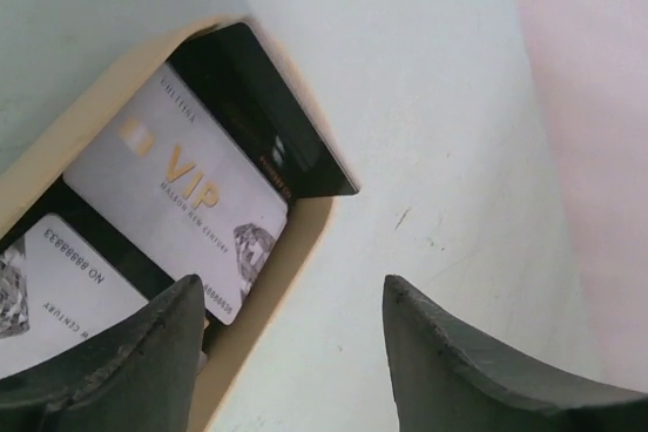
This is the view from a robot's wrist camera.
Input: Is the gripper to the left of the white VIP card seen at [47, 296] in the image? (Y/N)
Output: N
